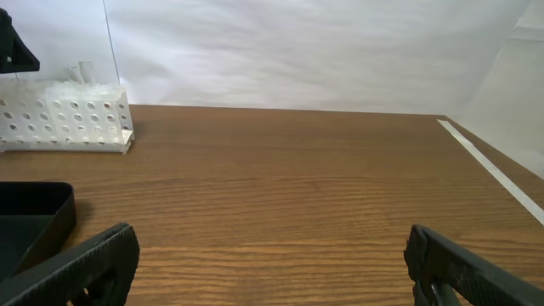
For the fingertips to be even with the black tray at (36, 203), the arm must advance 6.5 inches.
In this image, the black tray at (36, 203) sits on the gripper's left.
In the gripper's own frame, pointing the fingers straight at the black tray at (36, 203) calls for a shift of 10.3 inches to the left and 4.6 inches down.
